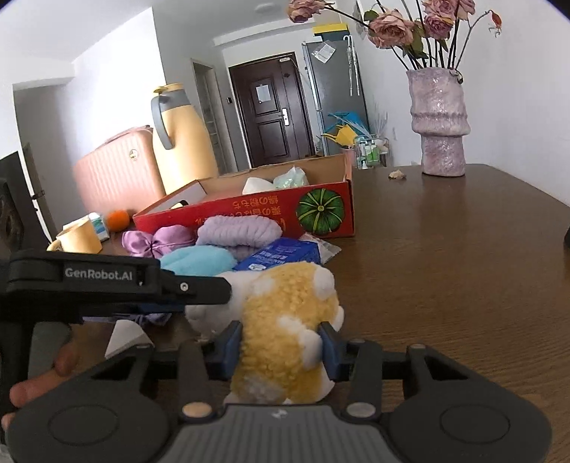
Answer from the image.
farther of the plush animal at pixel 283,298 and the yellow mug at pixel 79,237 ... The yellow mug.
farther object (the surface at 369,172 | the surface at 501,281) ... The surface at 369,172.
the surface at 387,81 observed depth ... 163.2 centimeters.
farther from viewpoint the surface at 460,323 vs the surface at 224,46 ... The surface at 224,46.
camera-nearest of the surface at 470,361 and the surface at 237,56 ... The surface at 470,361.
3D dist the plush animal at pixel 283,298 to the yellow mug at pixel 79,237 ... 55.5 centimeters.
